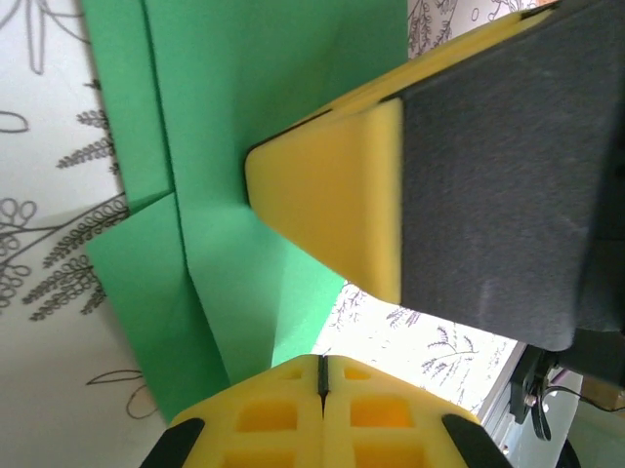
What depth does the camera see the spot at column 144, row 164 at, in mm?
Approx. 69 mm.
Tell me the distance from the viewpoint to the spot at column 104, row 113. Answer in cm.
Approx. 6.3 cm.
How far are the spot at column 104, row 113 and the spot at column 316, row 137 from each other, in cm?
Approx. 3.6 cm.
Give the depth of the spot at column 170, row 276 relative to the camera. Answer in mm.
Approx. 77 mm.
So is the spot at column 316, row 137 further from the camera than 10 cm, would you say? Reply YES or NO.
NO.
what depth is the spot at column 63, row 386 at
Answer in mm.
Approx. 68 mm.
